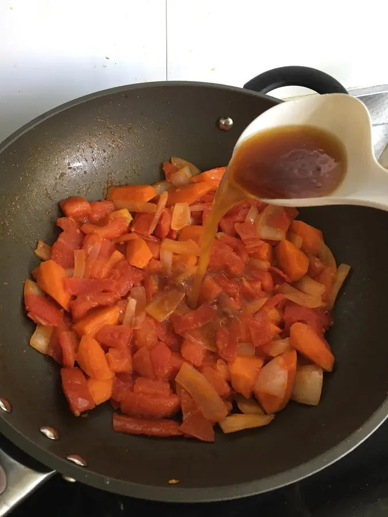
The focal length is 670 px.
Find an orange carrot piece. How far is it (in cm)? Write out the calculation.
Position in the image: (132, 193)
Endpoints: (108, 193), (156, 193)
Size in the image = 156 - 108 = 48 px
Real size ≈ 3.8 cm
Depth = focal length * real size / size in the image = 670 * 3.8 / 48 = 53.0 cm
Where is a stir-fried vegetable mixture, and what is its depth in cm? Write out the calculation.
Position in the image: (153, 318)
Endpoints: (26, 286), (327, 327)
Size in the image = sqrt((327 - 26)^2 + (327 - 286)^2) = 304 px
Real size ≈ 22.0 cm
Depth = focal length * real size / size in the image = 670 * 22.0 / 304 = 48.5 cm
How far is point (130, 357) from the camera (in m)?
0.470
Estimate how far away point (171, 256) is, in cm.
51.8
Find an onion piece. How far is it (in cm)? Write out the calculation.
Position in the image: (202, 393)
Endpoints: (181, 366), (223, 419)
Size in the image = sqrt((223 - 181)^2 + (419 - 366)^2) = 68 px
Real size ≈ 4.5 cm
Depth = focal length * real size / size in the image = 670 * 4.5 / 68 = 44.3 cm
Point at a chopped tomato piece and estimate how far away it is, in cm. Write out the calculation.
Position in the image: (145, 426)
Endpoints: (113, 423), (181, 431)
Size in the image = sqrt((181 - 113)^2 + (431 - 423)^2) = 68 px
Real size ≈ 4.5 cm
Depth = focal length * real size / size in the image = 670 * 4.5 / 68 = 44.3 cm
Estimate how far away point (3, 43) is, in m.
0.482
